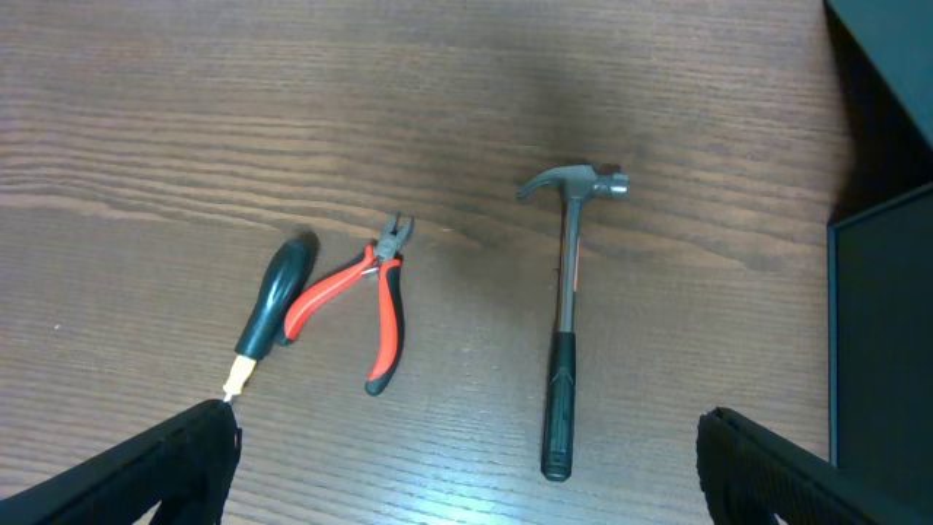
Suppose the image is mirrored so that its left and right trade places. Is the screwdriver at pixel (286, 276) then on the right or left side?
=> Right.
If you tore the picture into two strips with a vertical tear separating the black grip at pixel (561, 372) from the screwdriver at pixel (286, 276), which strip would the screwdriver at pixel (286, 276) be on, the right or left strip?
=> Left.
